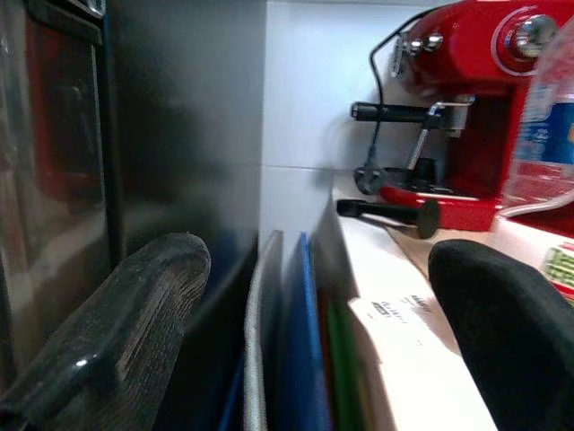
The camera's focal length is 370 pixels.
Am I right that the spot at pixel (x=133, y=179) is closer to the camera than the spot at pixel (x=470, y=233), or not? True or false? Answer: true
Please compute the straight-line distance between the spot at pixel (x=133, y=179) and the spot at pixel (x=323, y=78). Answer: About 544 mm.
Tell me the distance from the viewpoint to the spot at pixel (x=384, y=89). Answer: The camera is 627 mm from the spot at pixel (x=384, y=89).
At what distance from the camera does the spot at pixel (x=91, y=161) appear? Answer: The spot at pixel (x=91, y=161) sits about 145 mm away.
